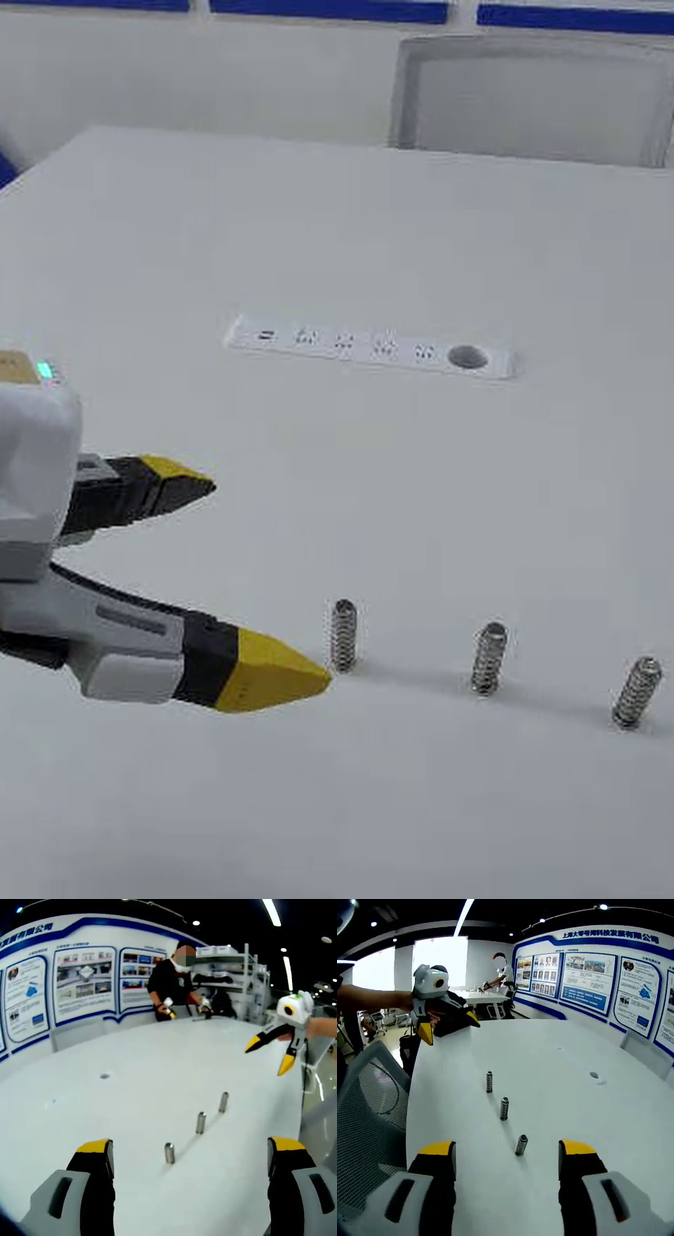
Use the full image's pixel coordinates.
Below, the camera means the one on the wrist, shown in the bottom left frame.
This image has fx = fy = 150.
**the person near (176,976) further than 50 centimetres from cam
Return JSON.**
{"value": true}

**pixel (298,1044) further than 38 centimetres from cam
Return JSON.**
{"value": false}

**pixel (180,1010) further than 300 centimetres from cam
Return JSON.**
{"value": false}

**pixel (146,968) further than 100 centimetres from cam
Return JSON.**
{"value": true}

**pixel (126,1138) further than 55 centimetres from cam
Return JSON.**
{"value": false}

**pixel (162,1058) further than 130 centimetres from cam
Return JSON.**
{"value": false}

